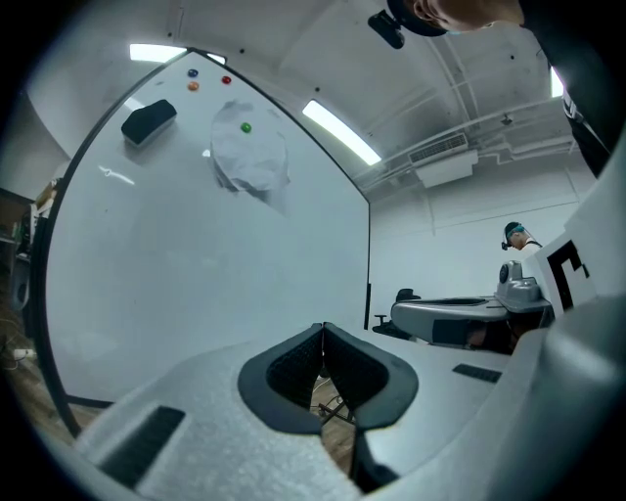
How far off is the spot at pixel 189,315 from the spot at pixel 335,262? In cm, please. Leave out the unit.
52.9
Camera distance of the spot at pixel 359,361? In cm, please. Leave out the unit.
6.5
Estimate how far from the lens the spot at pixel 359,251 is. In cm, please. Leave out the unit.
83.3
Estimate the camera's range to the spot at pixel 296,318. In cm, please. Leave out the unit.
43.9
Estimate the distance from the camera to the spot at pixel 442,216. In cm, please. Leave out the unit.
210.7
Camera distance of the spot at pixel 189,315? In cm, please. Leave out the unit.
22.1
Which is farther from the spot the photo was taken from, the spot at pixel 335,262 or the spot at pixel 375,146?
spot at pixel 375,146
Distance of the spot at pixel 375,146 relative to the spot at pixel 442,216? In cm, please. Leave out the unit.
168.5
